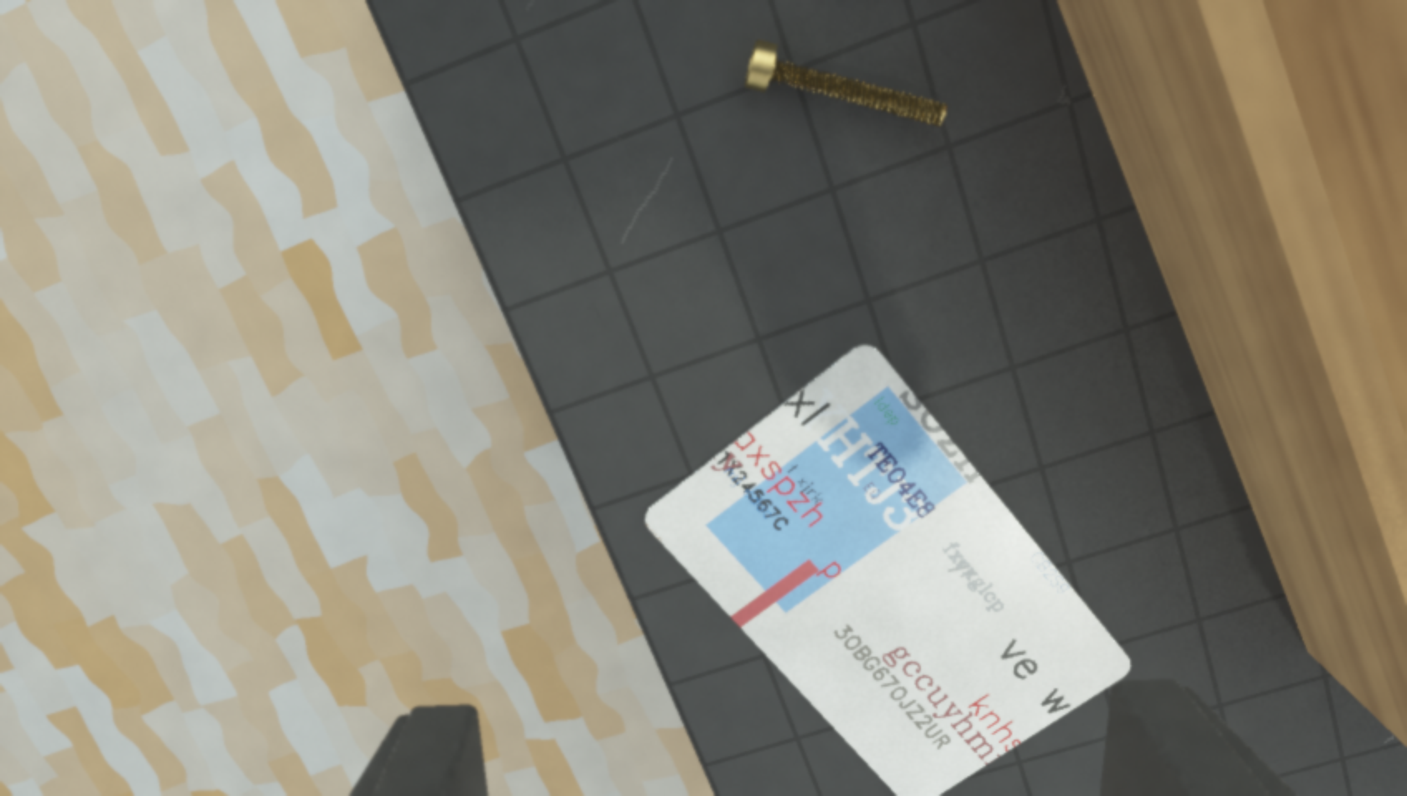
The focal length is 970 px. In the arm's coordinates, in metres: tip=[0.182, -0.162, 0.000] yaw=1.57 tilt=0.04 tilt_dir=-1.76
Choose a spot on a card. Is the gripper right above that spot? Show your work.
Card: at (886, 579)
Where the gripper would land: (774, 548)
Offset right in the picture ~ 0.021 m
Offset up in the picture ~ -0.007 m
Picture right, in the arm's axes = (cos(yaw), sin(yaw)) = (cos(1.57), sin(1.57)) = (0.001, 1.000)
Picture up, in the arm's axes = (-sin(yaw), cos(yaw)) = (-1.000, 0.001)
Move = offset right * picture right + offset up * picture up = 0.021 * (0.001, 1.000) + (-0.007) * (-1.000, 0.001) = (0.007, 0.021) m
Goal = tip + move = (0.182, -0.162) + (0.007, 0.021) = (0.189, -0.141) m
Distance to move = sqrt(0.007**2 + 0.021**2) = 0.022 m
Lined up (within 0.02 m)? 0.022 >= 0.02, so no
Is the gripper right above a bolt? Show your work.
Bolt: at (838, 87)
Where the gripper would land: (774, 548)
Offset right in the picture ~ 0.012 m
Offset up in the picture ~ 0.082 m
Picture right, in the arm's axes = (cos(yaw), sin(yaw)) = (cos(1.57), sin(1.57)) = (0.001, 1.000)
Picture up, in the arm's axes = (-sin(yaw), cos(yaw)) = (-1.000, 0.001)
Move = offset right * picture right + offset up * picture up = 0.012 * (0.001, 1.000) + 0.082 * (-1.000, 0.001) = (-0.082, 0.012) m
Goal = tip + move = (0.182, -0.162) + (-0.082, 0.012) = (0.100, -0.150) m
Distance to move = sqrt((-0.082)**2 + 0.012**2) = 0.083 m
Lined up (within 0.02 m)? 0.083 >= 0.02, so no
